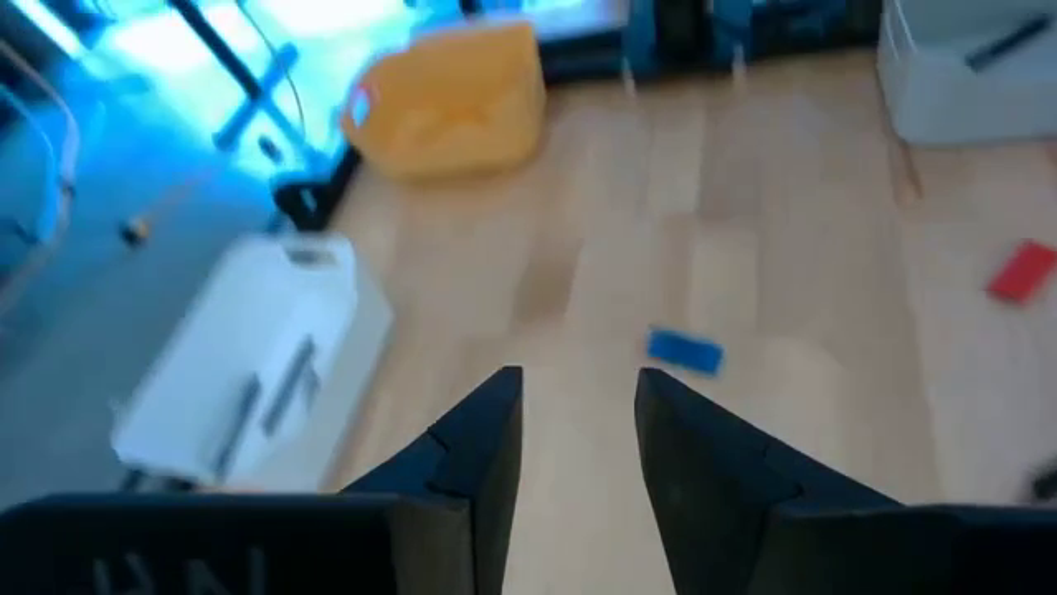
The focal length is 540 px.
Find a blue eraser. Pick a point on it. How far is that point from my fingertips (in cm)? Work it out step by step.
Where the fingertips would meet: pixel (582, 396), depth ≈ 11.0 cm
Blue eraser: pixel (687, 352), depth ≈ 37.2 cm
Forward = object depth - fingertip depth = 37.2 - 11.0 = 26.2 cm
Right of the fingertips ≈ 9.8 cm
Down from the fingertips ≈ 1.6 cm
Distance = √(forward² + right² + down²) = √(26.2² + 9.8² + 1.6²) = 28.0 cm
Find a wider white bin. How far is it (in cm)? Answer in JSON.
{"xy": [955, 104], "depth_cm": 37.2}
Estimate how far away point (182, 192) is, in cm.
239.5
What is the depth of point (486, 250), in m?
0.49
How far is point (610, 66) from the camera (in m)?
0.55
